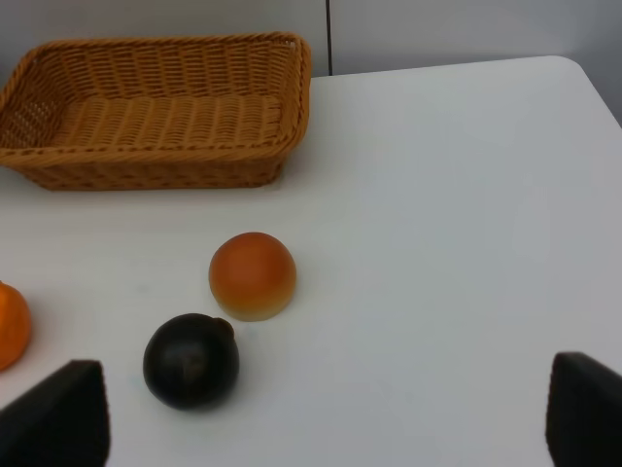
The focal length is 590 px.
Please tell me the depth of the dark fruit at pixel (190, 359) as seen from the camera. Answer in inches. 14.6 in
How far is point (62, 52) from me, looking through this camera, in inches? 25.2 in
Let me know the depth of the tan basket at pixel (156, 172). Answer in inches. 20.7 in
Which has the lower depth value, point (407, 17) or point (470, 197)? point (470, 197)
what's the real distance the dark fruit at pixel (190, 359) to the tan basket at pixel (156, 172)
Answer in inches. 8.4 in
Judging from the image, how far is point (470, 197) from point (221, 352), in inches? 10.7 in
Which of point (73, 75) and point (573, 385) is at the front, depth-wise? point (573, 385)
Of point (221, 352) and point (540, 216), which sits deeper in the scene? point (540, 216)
